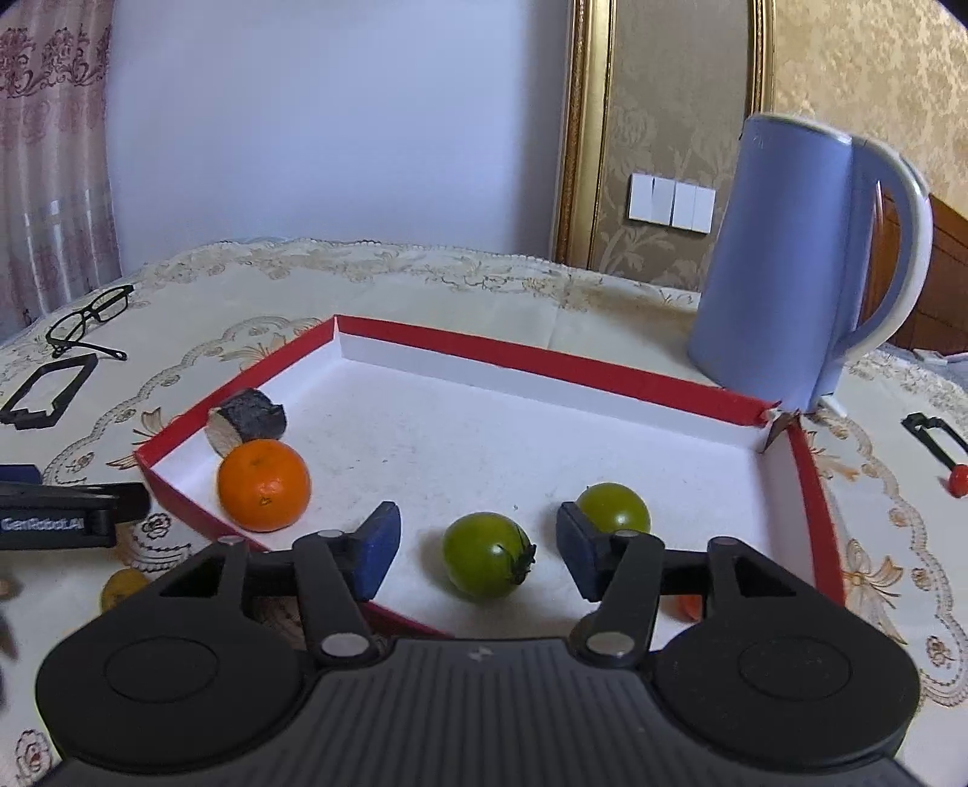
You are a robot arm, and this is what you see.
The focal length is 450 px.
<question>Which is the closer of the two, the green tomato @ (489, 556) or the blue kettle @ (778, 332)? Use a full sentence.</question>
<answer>In the depth comparison of the green tomato @ (489, 556) and the blue kettle @ (778, 332), the closer one is the green tomato.</answer>
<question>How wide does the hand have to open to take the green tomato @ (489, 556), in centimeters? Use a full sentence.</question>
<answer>Edge to edge, the green tomato @ (489, 556) spans 3.2 centimeters.</answer>
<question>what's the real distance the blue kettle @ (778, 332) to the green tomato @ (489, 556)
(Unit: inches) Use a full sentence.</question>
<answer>The estimated distance from the green tomato @ (489, 556) to the blue kettle @ (778, 332) is 11.1 inches.</answer>
